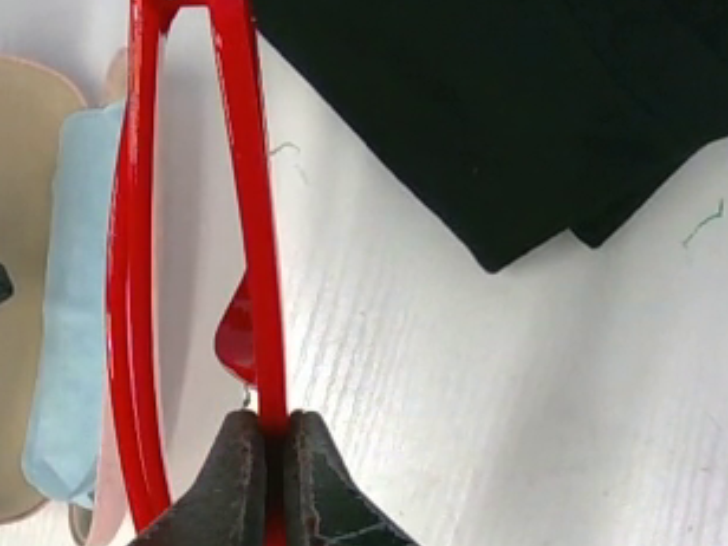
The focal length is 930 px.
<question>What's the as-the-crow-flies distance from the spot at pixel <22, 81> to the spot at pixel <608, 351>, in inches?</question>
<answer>~8.4 in.</answer>
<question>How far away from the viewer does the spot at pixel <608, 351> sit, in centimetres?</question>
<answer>~28.2 cm.</answer>
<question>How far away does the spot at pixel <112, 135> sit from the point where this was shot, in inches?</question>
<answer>~12.7 in.</answer>
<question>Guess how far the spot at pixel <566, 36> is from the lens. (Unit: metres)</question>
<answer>~0.277 m.</answer>
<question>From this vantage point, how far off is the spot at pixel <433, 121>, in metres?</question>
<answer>~0.286 m.</answer>
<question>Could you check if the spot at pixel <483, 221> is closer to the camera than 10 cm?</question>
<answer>No.</answer>
